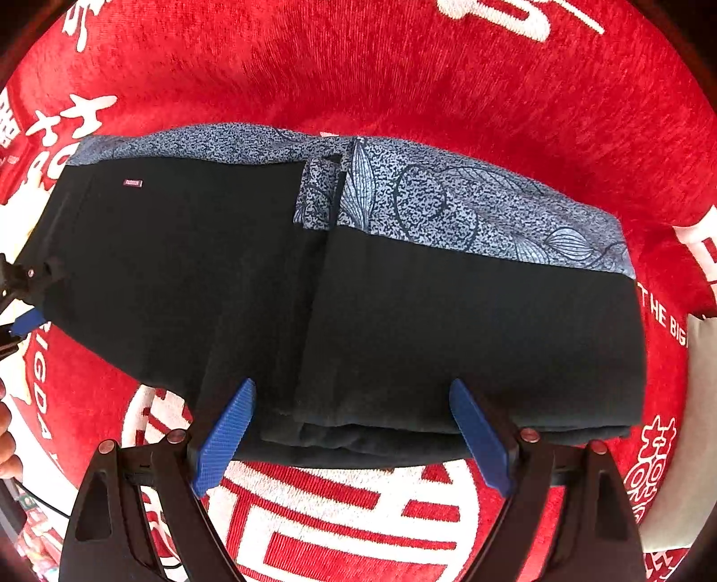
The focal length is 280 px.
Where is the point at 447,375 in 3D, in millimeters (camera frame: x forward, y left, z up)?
(110, -40, -30)

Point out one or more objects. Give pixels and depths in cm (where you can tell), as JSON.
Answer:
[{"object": "blue-grey patterned band", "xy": [448, 201]}, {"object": "red cloth", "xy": [358, 67], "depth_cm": 14.2}, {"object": "black pants", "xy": [358, 313], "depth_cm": 11.7}]

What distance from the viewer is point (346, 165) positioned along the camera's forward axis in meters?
0.13

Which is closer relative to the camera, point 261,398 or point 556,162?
point 261,398

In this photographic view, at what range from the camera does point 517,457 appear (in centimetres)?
6.1

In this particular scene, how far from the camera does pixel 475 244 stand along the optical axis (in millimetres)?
125

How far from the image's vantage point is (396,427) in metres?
0.11

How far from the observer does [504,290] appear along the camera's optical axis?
0.395ft

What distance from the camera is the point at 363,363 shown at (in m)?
0.11

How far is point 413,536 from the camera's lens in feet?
0.42

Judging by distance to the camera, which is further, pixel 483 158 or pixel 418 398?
pixel 483 158

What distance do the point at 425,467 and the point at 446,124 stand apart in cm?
23.8

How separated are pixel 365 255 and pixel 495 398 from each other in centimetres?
8.6

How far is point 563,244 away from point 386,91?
16.0 cm

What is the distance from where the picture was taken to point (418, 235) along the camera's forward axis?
0.411ft

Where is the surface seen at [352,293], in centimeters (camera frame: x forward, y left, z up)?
(11.9, 0.0, 0.5)

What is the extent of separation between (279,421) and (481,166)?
181 mm
